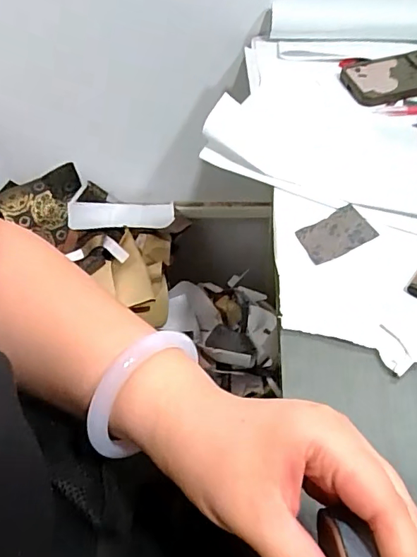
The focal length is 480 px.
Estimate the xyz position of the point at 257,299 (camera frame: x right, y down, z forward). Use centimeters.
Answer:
(9.9, 4.3, 97.0)

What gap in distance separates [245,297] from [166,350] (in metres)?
0.676

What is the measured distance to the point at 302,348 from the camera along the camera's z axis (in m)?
0.383

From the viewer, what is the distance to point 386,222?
45.5cm

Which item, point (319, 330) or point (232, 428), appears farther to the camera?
point (319, 330)

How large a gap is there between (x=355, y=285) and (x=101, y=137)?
2.153 ft

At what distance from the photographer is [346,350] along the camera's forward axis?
0.375 metres

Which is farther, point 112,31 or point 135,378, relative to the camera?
point 112,31

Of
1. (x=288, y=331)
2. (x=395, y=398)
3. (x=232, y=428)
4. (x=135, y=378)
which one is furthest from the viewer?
(x=288, y=331)

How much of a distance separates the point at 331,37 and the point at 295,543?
689 mm

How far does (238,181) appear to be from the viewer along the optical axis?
0.952 meters

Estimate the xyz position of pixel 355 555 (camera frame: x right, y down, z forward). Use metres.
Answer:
(0.061, 0.114, 0.189)

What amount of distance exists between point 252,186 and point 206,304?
0.813 ft

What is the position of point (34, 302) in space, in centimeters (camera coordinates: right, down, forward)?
(-10.9, 1.5, 31.2)

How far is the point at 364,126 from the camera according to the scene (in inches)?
22.26

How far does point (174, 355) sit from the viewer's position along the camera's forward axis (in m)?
0.287

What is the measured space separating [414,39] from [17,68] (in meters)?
0.588

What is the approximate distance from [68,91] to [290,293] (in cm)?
59.5

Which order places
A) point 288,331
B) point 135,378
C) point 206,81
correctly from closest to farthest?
point 135,378 < point 288,331 < point 206,81

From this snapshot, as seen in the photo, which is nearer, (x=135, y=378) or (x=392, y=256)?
(x=135, y=378)

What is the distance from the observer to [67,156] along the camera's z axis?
0.941 metres

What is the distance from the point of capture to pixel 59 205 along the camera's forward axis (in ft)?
3.040

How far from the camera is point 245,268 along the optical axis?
101.6cm
